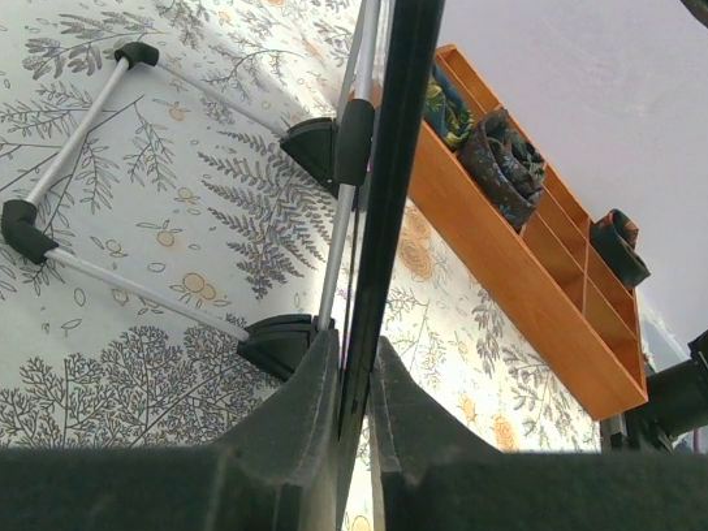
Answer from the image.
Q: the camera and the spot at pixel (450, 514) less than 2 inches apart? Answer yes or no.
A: Yes
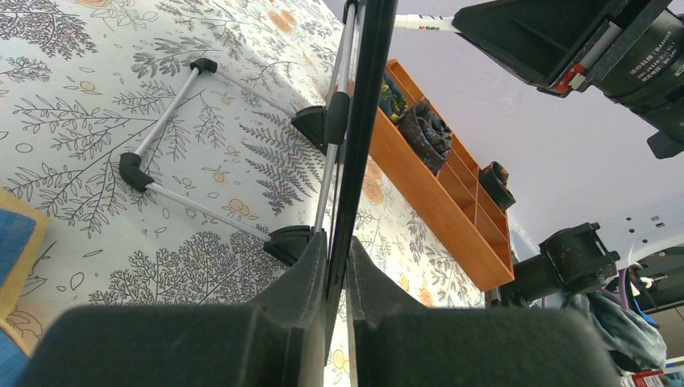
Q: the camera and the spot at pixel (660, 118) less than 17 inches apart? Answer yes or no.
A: Yes
